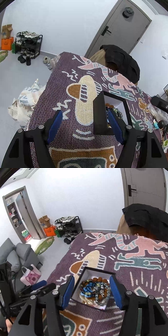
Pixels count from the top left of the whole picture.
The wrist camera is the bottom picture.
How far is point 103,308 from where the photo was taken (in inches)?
7.57

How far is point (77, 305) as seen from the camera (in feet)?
0.716

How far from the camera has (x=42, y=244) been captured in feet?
7.417

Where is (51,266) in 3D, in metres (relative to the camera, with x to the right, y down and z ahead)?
(-0.640, 0.278, 1.448)

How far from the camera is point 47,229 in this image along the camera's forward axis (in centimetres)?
228.7

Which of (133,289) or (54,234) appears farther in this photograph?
(54,234)

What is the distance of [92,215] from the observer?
161.0 cm

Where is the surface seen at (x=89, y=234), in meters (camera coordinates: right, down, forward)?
(0.033, -0.104, 0.473)

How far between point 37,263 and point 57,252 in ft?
1.707

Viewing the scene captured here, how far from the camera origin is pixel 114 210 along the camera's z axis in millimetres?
1345

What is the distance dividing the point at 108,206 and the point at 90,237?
4.181ft

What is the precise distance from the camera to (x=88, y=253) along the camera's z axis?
1.259 feet

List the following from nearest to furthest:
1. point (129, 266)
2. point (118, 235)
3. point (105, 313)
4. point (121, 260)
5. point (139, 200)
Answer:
point (105, 313)
point (129, 266)
point (121, 260)
point (118, 235)
point (139, 200)

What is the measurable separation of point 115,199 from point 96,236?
4.167 feet

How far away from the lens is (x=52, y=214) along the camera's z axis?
77.57 inches

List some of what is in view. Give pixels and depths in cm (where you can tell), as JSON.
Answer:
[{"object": "black open box", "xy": [86, 271], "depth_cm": 26.7}, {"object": "black garment", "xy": [150, 222], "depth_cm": 39.9}, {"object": "patterned purple tablecloth", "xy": [135, 268], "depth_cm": 25.8}, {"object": "grey sofa", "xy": [13, 255]}, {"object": "shoe rack", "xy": [70, 226], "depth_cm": 182.1}]

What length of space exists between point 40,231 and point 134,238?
277.4cm

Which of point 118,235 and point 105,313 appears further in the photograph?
point 118,235
